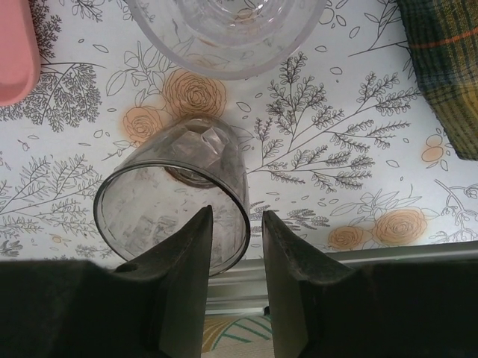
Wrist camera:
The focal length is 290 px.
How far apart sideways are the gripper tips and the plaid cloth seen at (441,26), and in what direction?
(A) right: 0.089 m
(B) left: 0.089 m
(A) right: 0.089 m
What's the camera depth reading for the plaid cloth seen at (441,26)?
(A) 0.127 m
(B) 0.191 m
(A) 0.127 m
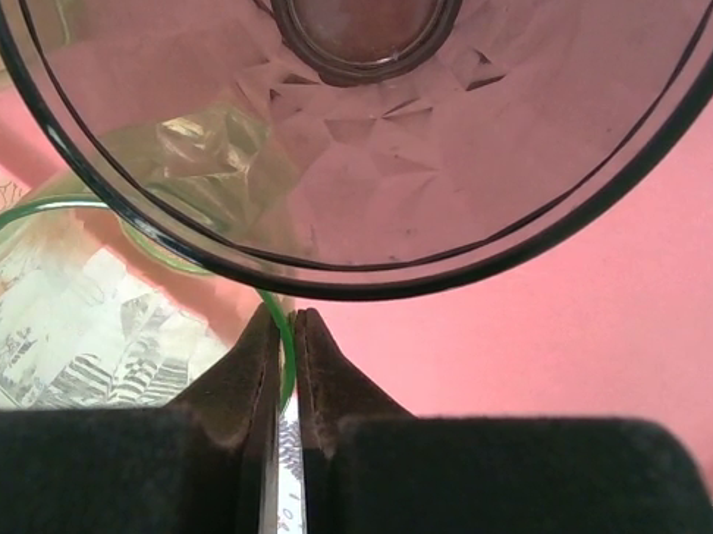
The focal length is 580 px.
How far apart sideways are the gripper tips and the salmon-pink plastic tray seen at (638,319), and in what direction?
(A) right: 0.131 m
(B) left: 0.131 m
(A) right: 0.131 m
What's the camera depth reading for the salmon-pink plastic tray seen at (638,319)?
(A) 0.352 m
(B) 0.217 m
(B) 0.217 m
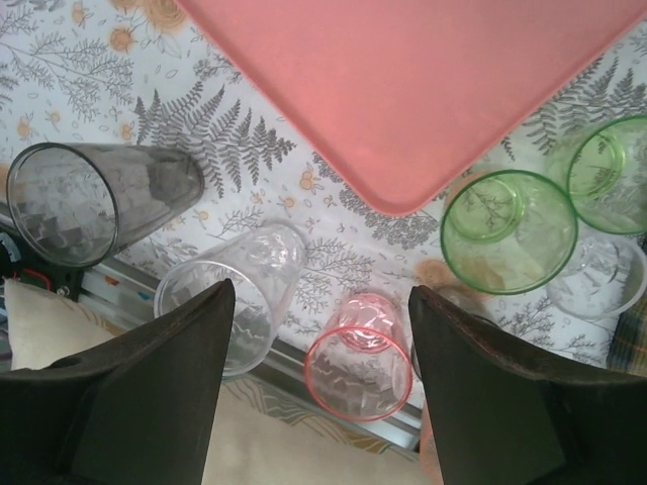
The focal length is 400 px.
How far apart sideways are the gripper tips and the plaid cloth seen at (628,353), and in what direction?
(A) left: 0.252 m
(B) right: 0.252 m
(B) right: 0.252 m
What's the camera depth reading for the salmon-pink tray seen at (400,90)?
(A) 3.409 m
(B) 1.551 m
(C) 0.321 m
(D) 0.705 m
(C) 0.321 m
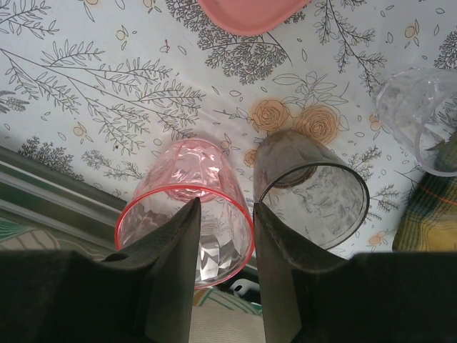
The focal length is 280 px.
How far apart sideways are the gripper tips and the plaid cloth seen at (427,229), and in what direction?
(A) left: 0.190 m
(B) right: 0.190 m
(B) right: 0.190 m
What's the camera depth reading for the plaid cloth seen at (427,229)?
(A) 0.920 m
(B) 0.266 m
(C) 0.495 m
(B) 0.266 m
